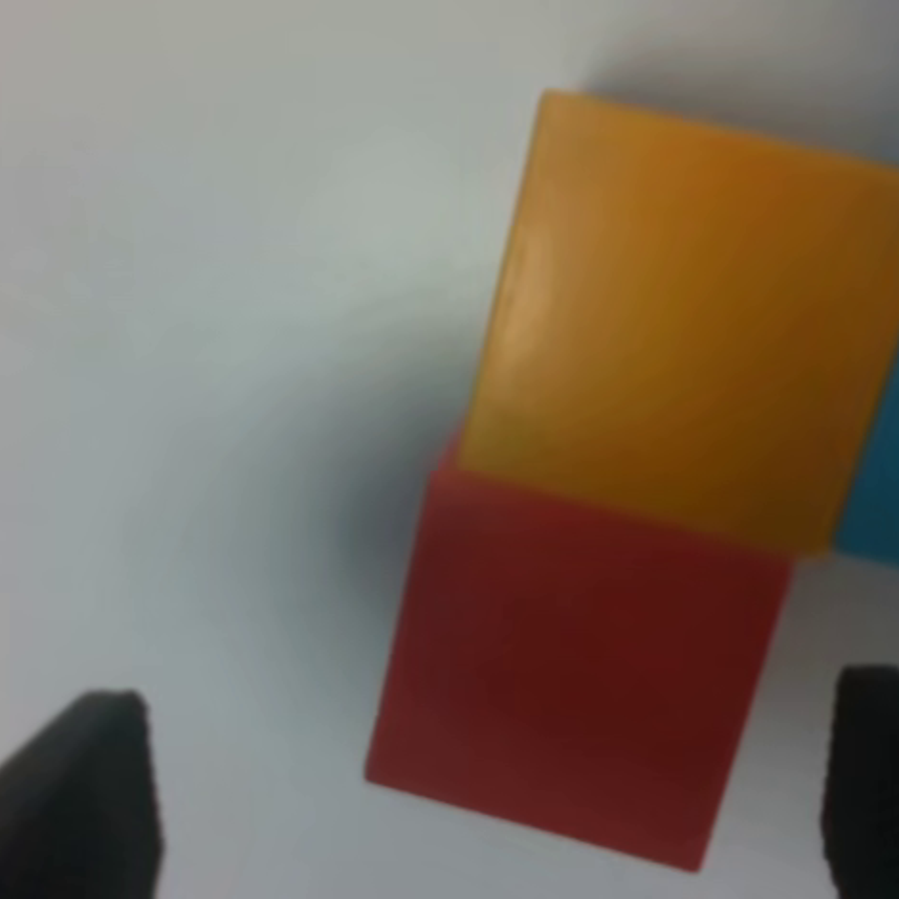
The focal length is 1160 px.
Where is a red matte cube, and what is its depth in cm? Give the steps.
Pixel: (580, 651)
Endpoints: (401, 621), (744, 716)
Span in pixels = √((744 − 401)² + (716 − 621)²) = 356 px
True span ≈ 3.9 cm
Distance from the camera = focal length × true span / span in pixels = 1160 × 3.9 / 356 = 12.7 cm
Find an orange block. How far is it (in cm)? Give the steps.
Pixel: (708, 287)
Endpoints: (501, 279), (886, 370)
Span in pixels = √((886 − 501)² + (370 − 279)²) = 396 px
True span ≈ 3.9 cm
Distance from the camera = focal length × true span / span in pixels = 1160 × 3.9 / 396 = 11.4 cm
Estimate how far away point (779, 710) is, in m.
0.17
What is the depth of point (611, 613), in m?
0.13
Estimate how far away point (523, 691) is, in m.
0.13
